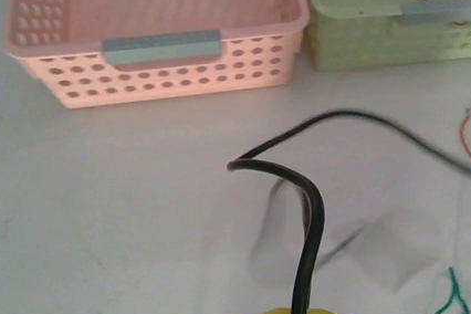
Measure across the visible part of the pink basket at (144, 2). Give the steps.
Real size ≈ 20.8 cm
Edges: (10, 6), (305, 6)
Size in the image = 305 - 10 = 295 px
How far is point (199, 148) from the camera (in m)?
0.353
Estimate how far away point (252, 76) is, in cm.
35.9
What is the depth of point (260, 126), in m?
0.364
